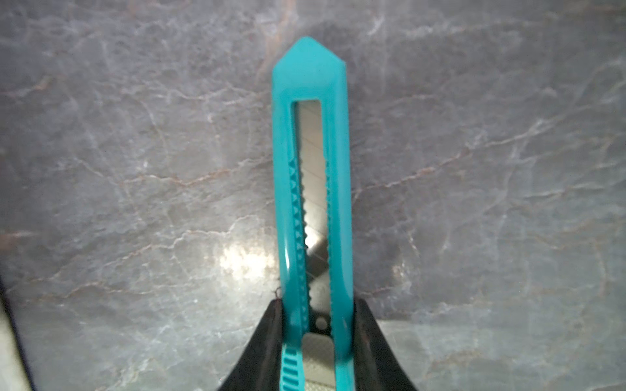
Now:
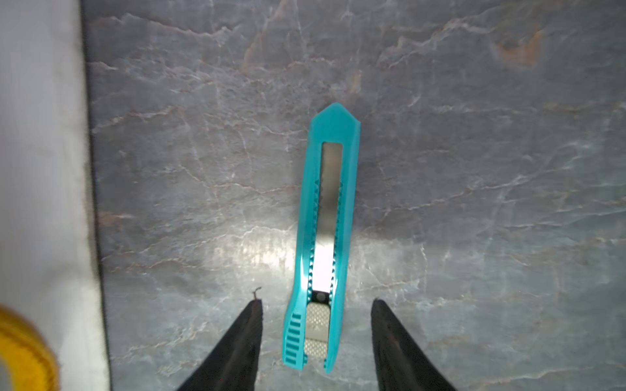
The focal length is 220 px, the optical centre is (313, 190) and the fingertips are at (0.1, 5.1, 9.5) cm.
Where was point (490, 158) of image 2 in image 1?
[494, 99]
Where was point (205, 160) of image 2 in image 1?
[106, 147]
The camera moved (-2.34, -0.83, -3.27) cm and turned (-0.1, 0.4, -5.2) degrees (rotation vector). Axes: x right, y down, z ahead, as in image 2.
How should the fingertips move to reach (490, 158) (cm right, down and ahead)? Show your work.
In image 1: (494, 99)
Lens distortion: small
With the camera's turn undone = (494, 99) rotated by (0.1, -0.4, 5.2) degrees = (499, 116)
Parallax in y = 116 - 158 = -42 px
Pixels from centre = 116 - 190 = -74 px
Depth = (focal length * move down - pixels from centre * move ahead) / parallax = (220 * (-0.83) - (-74) * (-3.27)) / (-42) = (-182.6 - 241.98) / (-42) = -424.58 / (-42) = 10.1 cm
Right of the camera = (x - centre x) * depth / focal length = (490 - 313) * 10.1 / 220 = 8.1 cm
Down from the camera = (y - centre y) * depth / focal length = (158 - 190) * 10.1 / 220 = -1.5 cm
Offset = (right, down, depth) - fingertips = (8.1, -1.5, 10.1) - (0.1, 5.1, 9.5) = (8.0, -6.6, 0.6) cm
Between the fingers? no
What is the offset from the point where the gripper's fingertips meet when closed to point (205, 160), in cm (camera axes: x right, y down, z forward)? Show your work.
In image 1: (106, 147)
Lens distortion: small
With the camera's turn undone = (106, 147) rotated by (0.1, -0.4, 5.2) degrees = (108, 128)
Parallax in x = 108 - 205 = -97 px
Pixels from centre = 108 - 313 = -205 px
Depth = (focal length * move right - pixels from centre * move ahead) / parallax = (220 * (-2.34) - (-205) * (-3.27)) / (-97) = (-514.8 - 670.35) / (-97) = -1185.15 / (-97) = 12.2 cm
Right of the camera = (x - centre x) * depth / focal length = (205 - 313) * 12.2 / 220 = -6.0 cm
Down from the camera = (y - centre y) * depth / focal length = (160 - 190) * 12.2 / 220 = -1.7 cm
Offset = (right, down, depth) - fingertips = (-6.0, -1.7, 12.2) - (0.1, 5.1, 9.5) = (-6.1, -6.8, 2.7) cm
Between the fingers? no
